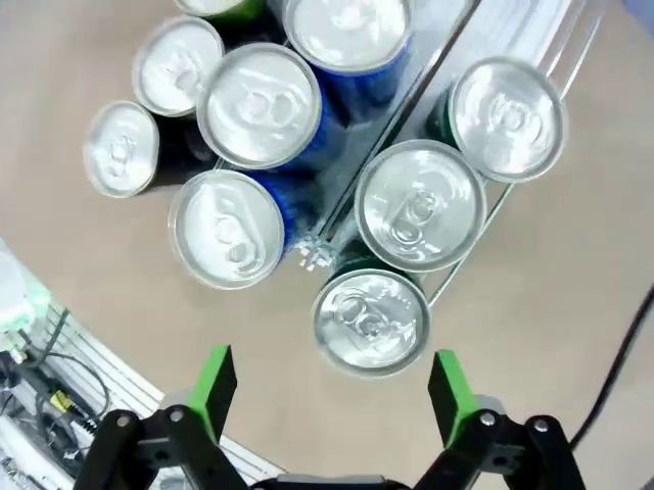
The point at (549, 49) has a depth from the camera of 229 millimetres.
Between the point at (71, 300) and the point at (382, 225), the object deeper in the scene is the point at (71, 300).
The depth of the point at (339, 169) exceeds that of the point at (182, 83) by 118 millimetres.
In camera coordinates, the point at (98, 306) has a depth of 343 millimetres.
The photo places the point at (467, 375) at a depth of 304 millimetres.
